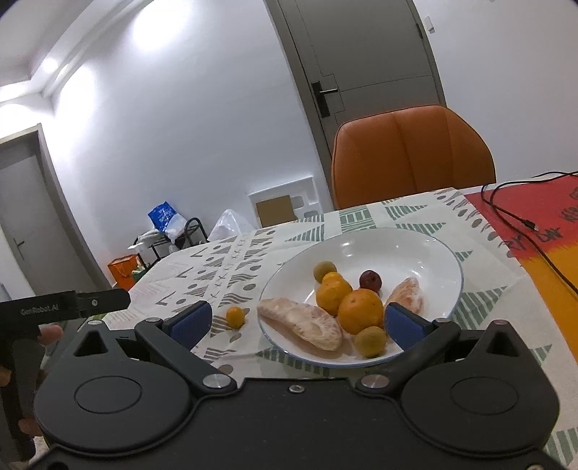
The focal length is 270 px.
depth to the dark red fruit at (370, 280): 274 mm
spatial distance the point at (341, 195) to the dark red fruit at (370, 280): 418 mm
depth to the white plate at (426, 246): 274 mm
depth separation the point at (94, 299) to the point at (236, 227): 1560 mm
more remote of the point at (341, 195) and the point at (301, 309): the point at (341, 195)
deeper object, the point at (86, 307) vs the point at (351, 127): the point at (351, 127)
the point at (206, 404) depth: 48 mm
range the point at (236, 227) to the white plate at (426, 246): 1551 mm
